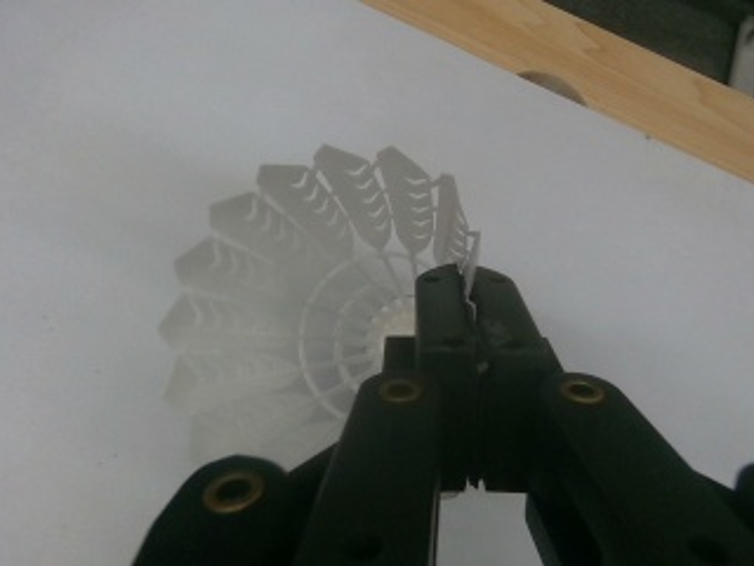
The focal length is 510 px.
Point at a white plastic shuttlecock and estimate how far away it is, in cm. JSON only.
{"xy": [298, 277], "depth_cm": 16.0}
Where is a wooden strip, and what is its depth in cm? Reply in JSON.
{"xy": [519, 34], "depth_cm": 29.8}
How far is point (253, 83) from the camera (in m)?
0.214
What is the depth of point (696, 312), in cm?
21.4
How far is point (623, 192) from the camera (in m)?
0.234
